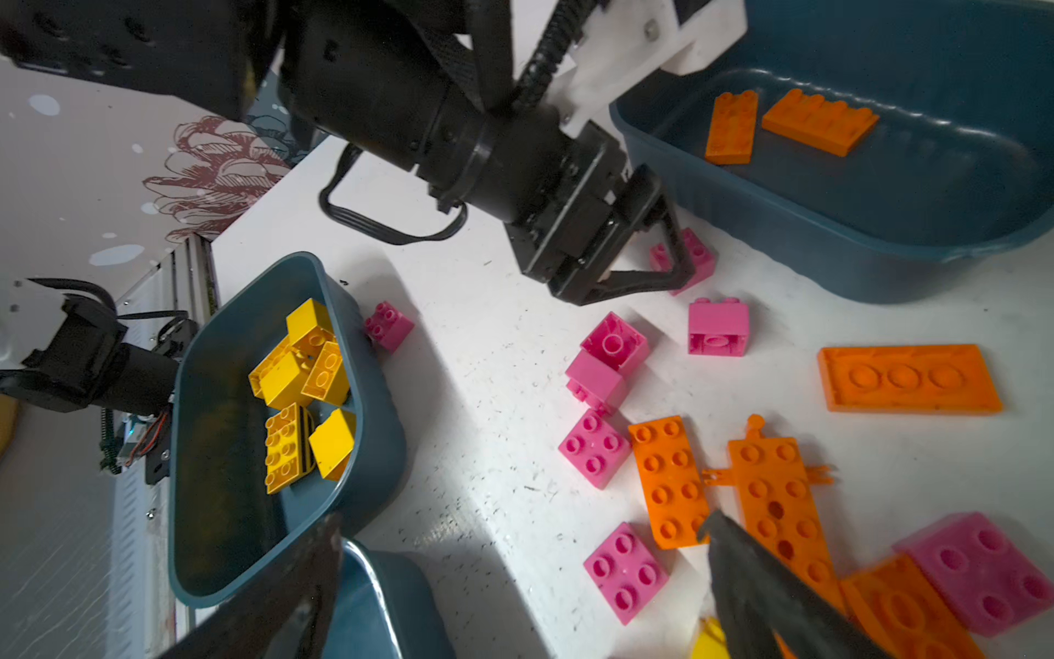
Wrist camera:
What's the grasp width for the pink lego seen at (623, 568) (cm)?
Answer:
3.2 centimeters
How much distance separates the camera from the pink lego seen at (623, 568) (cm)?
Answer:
19.2 centimeters
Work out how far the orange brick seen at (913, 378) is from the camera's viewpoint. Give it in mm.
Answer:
186 millimeters
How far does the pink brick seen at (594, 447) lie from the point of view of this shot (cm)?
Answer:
22.3 centimeters
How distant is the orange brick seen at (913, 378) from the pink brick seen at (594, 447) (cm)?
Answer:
16.4 centimeters
